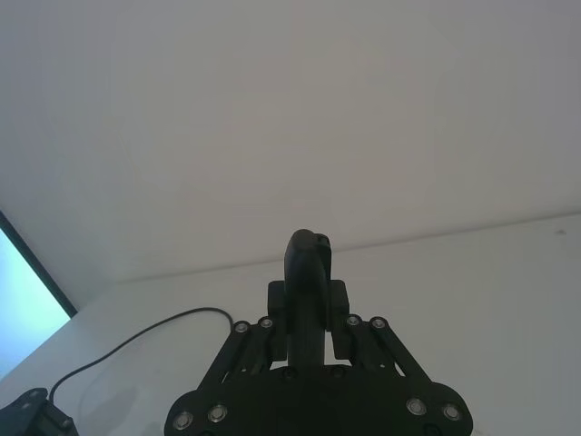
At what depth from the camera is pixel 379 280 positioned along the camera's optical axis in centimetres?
48.8

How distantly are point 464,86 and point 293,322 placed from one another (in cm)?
42.1

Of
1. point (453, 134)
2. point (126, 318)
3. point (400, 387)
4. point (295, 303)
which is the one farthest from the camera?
point (126, 318)

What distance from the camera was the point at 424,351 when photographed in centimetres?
36.0

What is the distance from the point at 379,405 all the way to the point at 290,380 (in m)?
0.03

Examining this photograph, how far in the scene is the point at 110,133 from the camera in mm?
575

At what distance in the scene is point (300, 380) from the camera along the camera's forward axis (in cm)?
10.8

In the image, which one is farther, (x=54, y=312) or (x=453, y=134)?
(x=54, y=312)

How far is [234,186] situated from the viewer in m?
0.58

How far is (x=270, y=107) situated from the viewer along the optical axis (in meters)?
0.51

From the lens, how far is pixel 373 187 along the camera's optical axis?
54.1 centimetres

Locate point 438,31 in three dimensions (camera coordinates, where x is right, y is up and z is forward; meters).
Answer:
(0.175, 0.223, 0.421)

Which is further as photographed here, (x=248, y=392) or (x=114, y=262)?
(x=114, y=262)

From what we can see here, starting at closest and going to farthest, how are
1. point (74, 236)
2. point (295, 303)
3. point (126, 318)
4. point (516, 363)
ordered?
point (295, 303)
point (516, 363)
point (126, 318)
point (74, 236)

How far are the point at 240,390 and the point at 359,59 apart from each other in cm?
44.2

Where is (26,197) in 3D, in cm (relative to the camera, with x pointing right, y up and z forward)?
(-50.6, 3.9, 67.4)

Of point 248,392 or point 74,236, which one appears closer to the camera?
point 248,392

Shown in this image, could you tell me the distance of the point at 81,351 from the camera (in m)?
0.55

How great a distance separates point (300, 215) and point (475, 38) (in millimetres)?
337

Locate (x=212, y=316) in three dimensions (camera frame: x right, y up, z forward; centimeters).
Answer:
(-11.8, -14.7, 53.2)

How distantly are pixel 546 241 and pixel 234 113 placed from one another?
17.87 inches

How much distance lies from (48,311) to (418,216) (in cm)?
78.9

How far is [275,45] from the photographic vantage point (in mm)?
466
